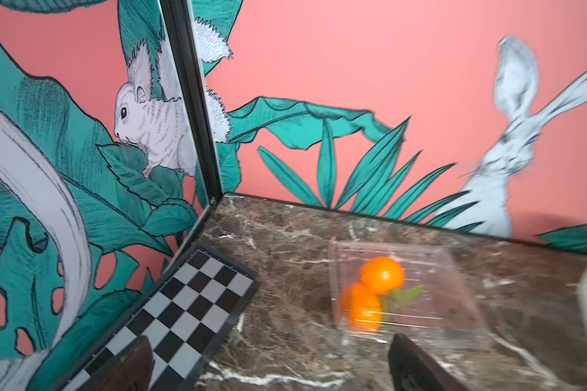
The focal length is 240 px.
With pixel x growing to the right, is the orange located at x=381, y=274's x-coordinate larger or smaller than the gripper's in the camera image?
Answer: larger
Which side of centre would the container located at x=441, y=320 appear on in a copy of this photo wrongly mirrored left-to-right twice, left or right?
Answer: right
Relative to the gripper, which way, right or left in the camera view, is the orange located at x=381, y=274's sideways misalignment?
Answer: right
